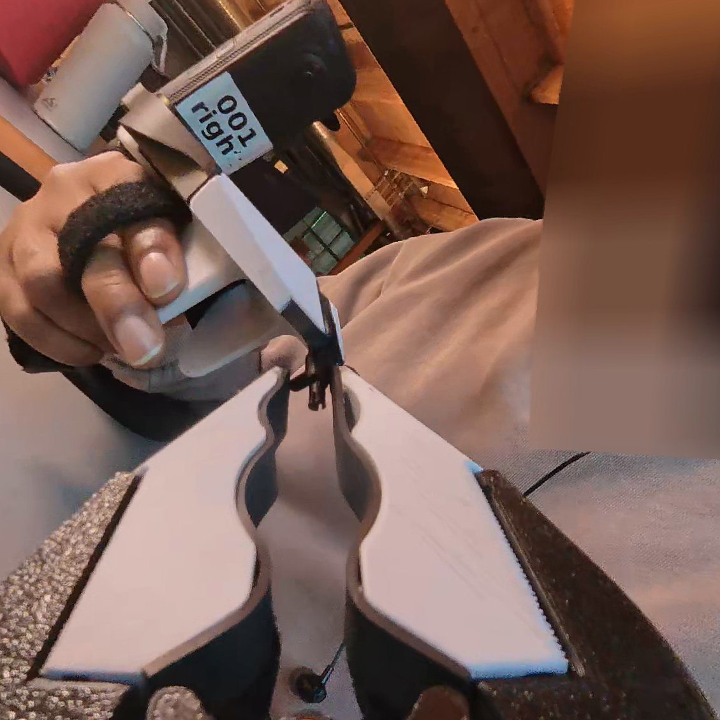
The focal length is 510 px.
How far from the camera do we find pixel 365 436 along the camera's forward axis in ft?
0.347

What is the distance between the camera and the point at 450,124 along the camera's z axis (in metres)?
4.533

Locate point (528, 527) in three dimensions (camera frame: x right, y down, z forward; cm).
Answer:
(2.8, 2.8, 8.4)

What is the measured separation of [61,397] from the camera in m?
0.316

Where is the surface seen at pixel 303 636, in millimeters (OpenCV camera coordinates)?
(-28, 139, 238)

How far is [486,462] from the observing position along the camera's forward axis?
0.259 metres

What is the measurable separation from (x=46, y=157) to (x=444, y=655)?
2.318 ft

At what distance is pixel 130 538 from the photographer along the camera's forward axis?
0.076 metres

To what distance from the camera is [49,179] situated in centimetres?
20.9

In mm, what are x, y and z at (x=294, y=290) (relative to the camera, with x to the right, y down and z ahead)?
(-20, -19, 152)

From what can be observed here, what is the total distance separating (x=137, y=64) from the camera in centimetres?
85.6

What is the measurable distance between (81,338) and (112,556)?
16.2cm

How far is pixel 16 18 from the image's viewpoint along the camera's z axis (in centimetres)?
83.8

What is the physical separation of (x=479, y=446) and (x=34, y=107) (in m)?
0.964

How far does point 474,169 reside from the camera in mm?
4790
